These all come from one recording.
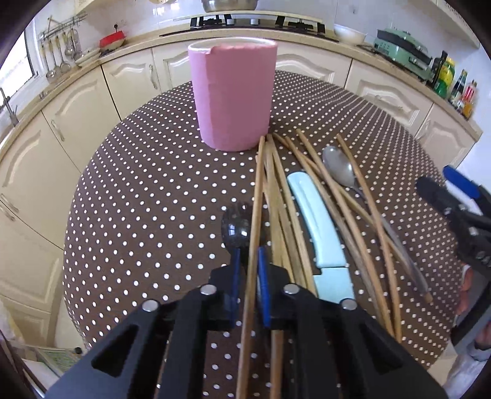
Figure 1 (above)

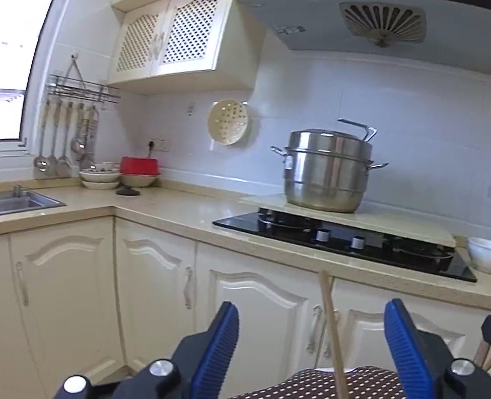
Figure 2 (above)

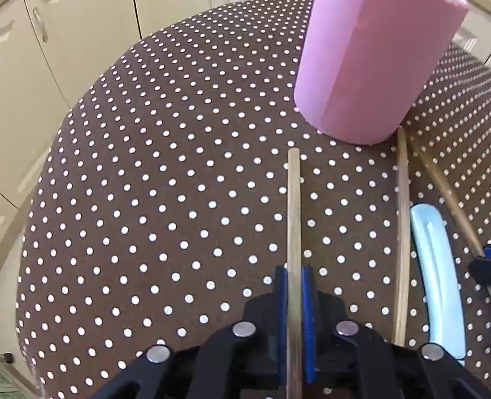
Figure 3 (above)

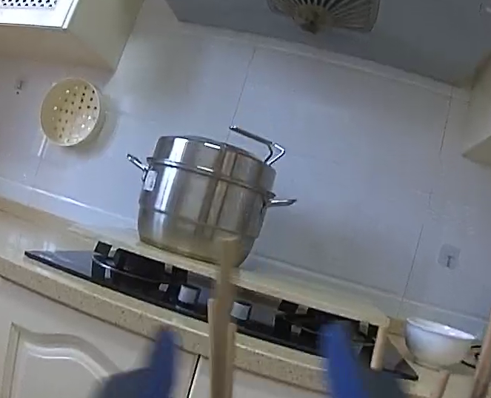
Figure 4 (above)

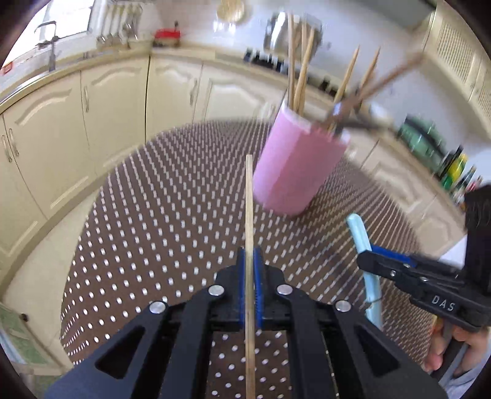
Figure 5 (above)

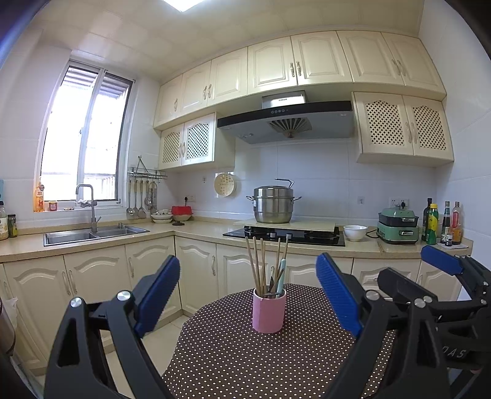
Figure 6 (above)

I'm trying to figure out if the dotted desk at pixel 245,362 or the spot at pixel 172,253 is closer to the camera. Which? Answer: The dotted desk at pixel 245,362.
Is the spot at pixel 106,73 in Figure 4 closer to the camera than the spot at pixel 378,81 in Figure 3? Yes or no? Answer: No.
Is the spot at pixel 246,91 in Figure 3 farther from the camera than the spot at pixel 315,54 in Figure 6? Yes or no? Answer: No.
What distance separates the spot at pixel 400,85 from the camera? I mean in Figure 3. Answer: 11.4 cm.
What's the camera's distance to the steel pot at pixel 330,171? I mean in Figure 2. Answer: 89.1 cm.
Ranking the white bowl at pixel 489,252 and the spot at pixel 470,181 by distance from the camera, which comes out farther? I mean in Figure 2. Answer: The spot at pixel 470,181.
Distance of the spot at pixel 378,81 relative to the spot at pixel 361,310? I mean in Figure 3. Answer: 11.1 cm.
